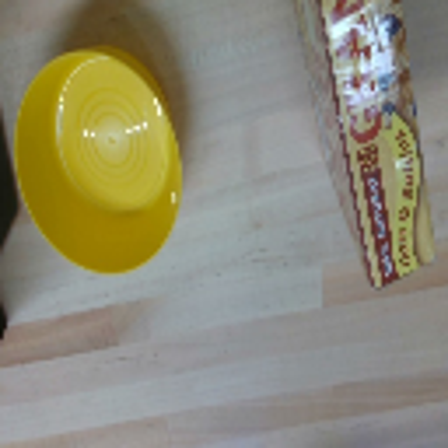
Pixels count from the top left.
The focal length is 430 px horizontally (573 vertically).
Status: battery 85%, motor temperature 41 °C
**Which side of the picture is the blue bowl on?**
Left, but it's yellow, not blue.

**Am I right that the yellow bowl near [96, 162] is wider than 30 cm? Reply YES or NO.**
NO.

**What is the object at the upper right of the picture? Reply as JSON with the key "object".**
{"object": "printed packet"}

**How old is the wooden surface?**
I can't tell its age from the photo.

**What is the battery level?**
85%

